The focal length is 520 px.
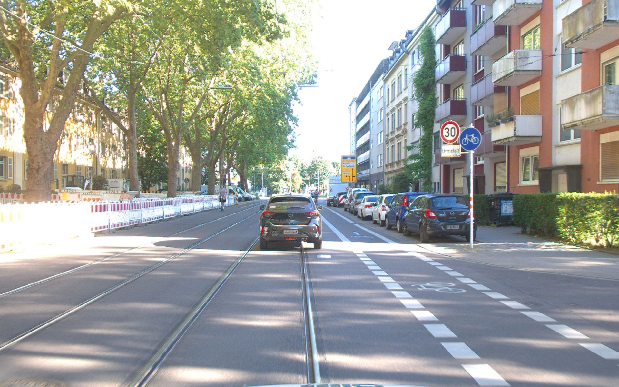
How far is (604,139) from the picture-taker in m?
18.2

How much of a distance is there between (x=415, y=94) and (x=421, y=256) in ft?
102

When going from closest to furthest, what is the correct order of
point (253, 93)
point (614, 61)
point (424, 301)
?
1. point (424, 301)
2. point (614, 61)
3. point (253, 93)

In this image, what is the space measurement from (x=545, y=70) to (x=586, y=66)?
10.5 ft

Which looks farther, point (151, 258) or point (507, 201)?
point (507, 201)

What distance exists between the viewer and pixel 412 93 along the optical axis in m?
48.6

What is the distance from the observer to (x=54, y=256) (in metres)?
12.1

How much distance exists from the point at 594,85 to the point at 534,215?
5546mm

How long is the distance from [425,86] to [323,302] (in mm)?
35745

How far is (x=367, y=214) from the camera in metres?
29.9

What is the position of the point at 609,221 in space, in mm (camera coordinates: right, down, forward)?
(7526, 759, 13284)

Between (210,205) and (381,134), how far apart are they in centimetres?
3028

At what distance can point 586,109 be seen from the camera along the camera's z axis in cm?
1699

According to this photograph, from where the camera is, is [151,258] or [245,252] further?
[245,252]

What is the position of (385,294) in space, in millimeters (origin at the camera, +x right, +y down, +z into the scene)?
(1055, 1477, 7722)

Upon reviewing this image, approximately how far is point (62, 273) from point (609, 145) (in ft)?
56.5

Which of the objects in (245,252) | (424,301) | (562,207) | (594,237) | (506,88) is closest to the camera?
(424,301)

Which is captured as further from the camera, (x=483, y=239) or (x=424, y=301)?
(x=483, y=239)

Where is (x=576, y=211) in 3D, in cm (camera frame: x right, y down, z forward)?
(722, 56, 1436)

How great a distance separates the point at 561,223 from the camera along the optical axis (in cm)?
1525

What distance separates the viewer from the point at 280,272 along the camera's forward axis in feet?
32.4

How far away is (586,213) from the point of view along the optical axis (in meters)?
13.9

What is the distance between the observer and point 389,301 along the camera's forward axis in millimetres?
7235
